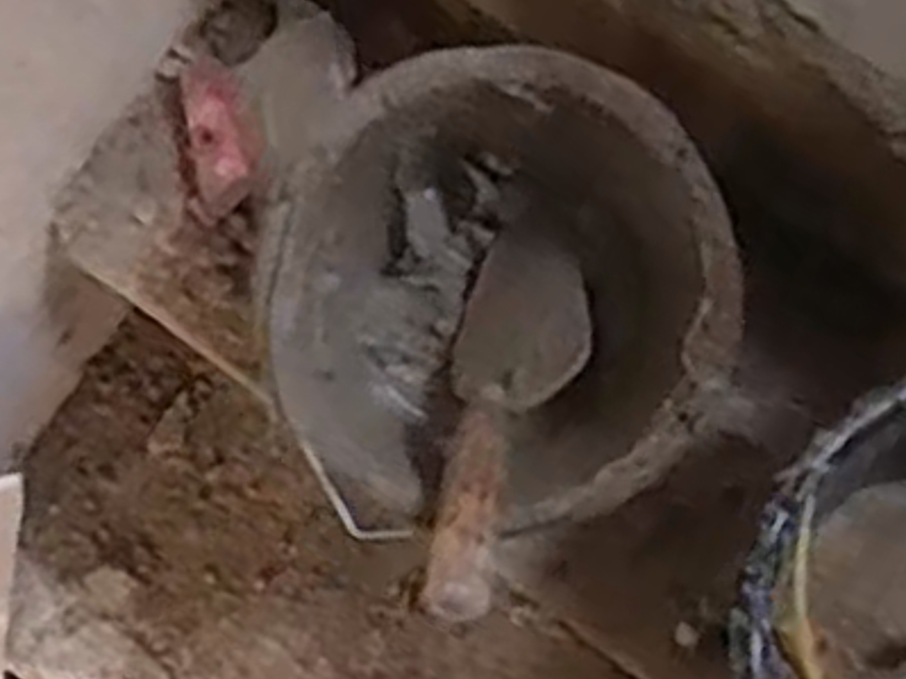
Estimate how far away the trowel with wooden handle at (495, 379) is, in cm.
80.7
